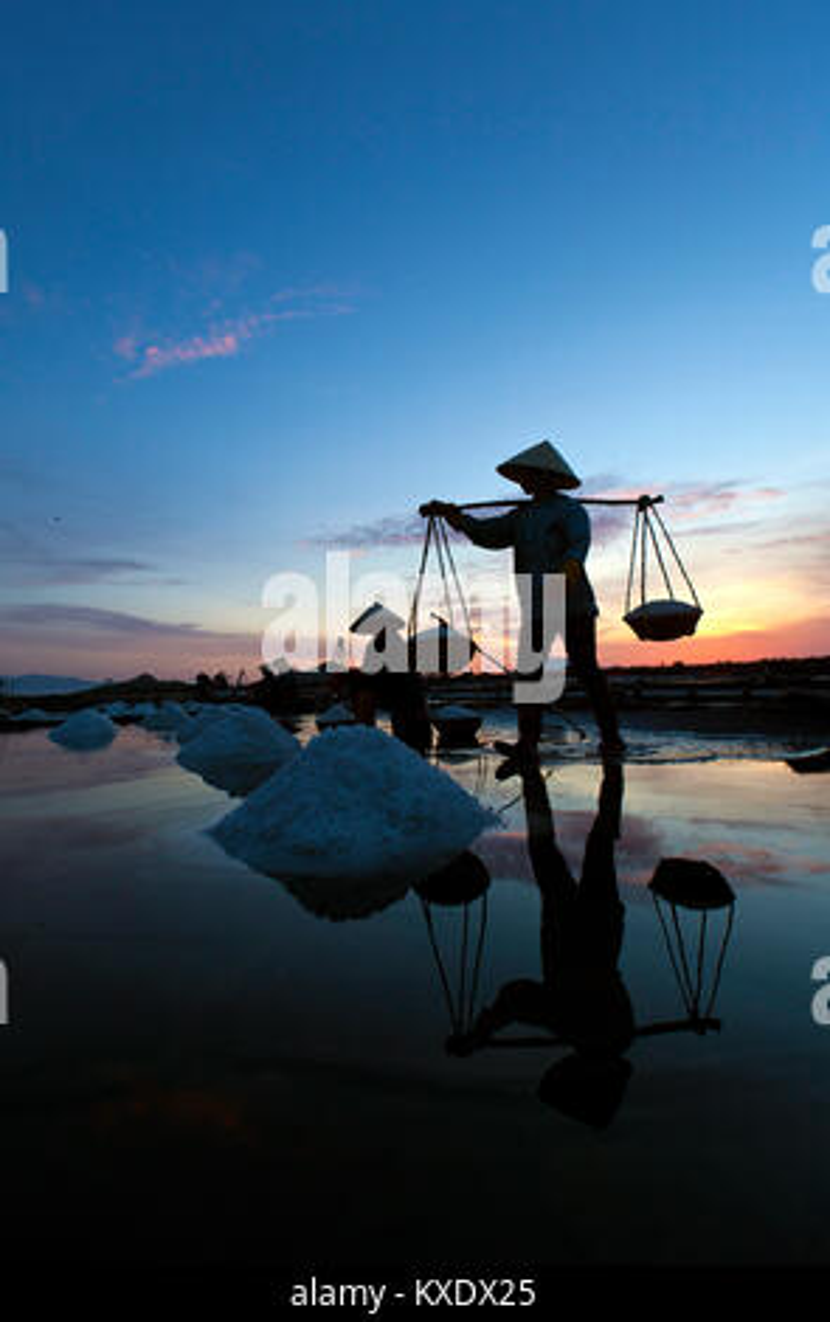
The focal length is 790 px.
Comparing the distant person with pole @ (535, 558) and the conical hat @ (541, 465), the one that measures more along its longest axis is the distant person with pole.
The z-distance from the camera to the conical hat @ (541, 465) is 13.3 feet.
